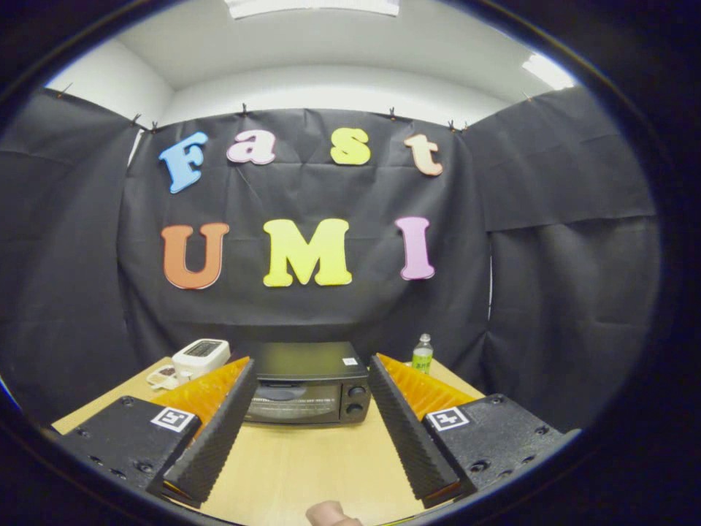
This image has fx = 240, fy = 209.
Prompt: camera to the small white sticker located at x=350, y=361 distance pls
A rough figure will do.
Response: Somewhere near 20 inches.

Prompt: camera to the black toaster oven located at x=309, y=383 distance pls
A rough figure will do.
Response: Somewhere near 16 inches.

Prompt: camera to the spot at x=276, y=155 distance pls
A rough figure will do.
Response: Somewhere near 39 inches.

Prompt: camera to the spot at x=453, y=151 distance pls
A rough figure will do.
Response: Somewhere near 46 inches.

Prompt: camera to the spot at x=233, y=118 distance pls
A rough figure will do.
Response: Somewhere near 39 inches.

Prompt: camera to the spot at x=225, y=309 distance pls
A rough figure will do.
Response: Somewhere near 32 inches.

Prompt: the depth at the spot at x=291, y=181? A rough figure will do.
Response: I'd say 39 inches.

